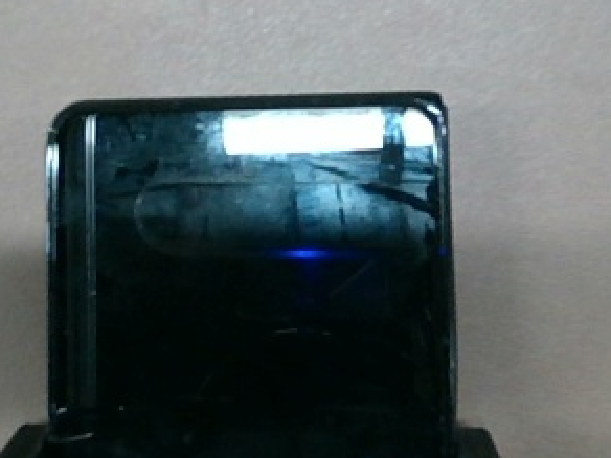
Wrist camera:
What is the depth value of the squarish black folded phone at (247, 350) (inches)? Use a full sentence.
Looking through the camera, the squarish black folded phone at (247, 350) is about 5.4 in away.
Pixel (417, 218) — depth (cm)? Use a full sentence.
The range from the camera to pixel (417, 218) is 13.8 cm.
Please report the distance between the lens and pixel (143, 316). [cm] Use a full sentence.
The estimated depth of pixel (143, 316) from the camera is 13.8 cm.
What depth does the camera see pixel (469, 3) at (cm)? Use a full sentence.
Pixel (469, 3) sits 15.2 cm from the camera.
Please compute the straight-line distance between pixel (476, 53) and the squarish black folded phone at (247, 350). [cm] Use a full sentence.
The straight-line distance between pixel (476, 53) and the squarish black folded phone at (247, 350) is 7.0 cm.
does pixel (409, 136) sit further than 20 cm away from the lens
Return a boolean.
false
